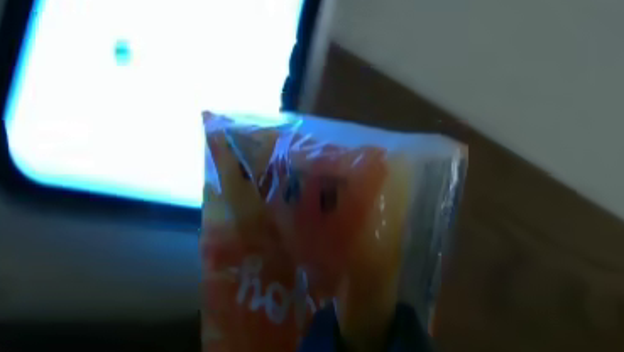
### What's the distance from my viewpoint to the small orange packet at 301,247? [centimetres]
~8.9 centimetres

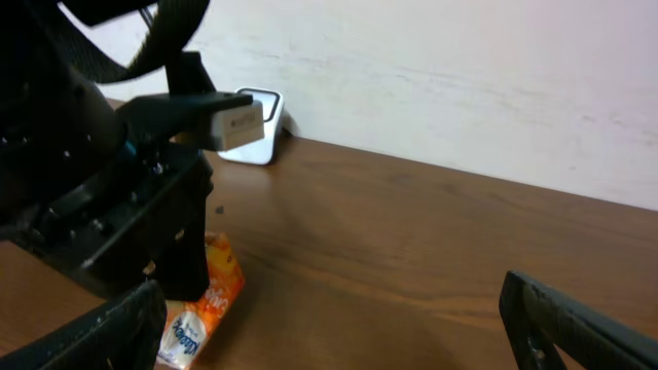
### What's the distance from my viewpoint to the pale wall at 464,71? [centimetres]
~51.8 centimetres

